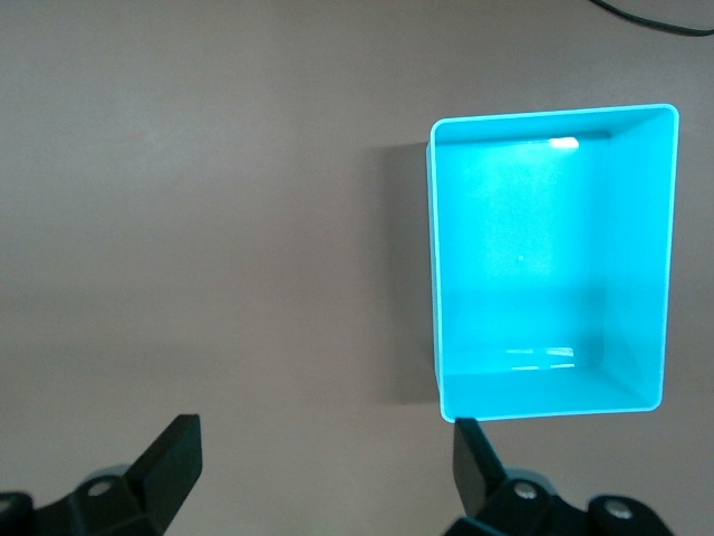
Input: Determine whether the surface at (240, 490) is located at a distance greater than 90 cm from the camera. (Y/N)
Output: N
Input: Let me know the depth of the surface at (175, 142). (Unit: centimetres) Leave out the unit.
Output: 52.3
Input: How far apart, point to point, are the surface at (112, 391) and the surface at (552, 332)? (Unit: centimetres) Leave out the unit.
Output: 59.1
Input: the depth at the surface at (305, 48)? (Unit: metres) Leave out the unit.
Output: 0.503
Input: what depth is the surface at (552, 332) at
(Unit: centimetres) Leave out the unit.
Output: 55.5
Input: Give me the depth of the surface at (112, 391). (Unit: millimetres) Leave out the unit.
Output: 579
